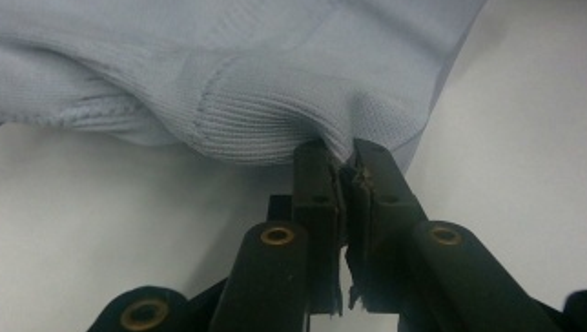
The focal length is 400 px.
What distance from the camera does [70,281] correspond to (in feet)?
0.501

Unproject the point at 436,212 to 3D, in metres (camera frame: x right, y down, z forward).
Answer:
(0.058, 0.019, 0.160)

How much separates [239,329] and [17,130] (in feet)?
0.570

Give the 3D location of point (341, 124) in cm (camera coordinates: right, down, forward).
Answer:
(1.4, -1.2, 11.6)

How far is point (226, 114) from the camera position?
117 millimetres

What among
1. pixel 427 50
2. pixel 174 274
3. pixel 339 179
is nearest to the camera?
pixel 339 179

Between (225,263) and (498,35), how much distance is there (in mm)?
168

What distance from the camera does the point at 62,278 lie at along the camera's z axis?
0.153 metres

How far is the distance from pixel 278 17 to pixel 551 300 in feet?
0.523

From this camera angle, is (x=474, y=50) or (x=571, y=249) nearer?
(x=571, y=249)

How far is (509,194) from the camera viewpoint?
0.162 m

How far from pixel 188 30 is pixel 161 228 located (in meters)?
0.083

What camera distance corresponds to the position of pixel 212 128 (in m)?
0.119

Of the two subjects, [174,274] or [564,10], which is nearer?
[174,274]

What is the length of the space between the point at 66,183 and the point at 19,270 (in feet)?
0.123

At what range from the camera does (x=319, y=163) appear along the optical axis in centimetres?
10.1

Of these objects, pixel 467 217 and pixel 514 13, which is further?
pixel 514 13

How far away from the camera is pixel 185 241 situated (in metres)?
0.157

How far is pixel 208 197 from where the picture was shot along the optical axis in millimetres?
164

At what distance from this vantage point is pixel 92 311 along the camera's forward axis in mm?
149

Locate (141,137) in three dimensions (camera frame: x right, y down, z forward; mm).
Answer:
(-62, -12, 163)

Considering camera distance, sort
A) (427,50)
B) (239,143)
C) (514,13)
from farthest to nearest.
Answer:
(514,13), (427,50), (239,143)

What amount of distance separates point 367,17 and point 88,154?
13.7cm
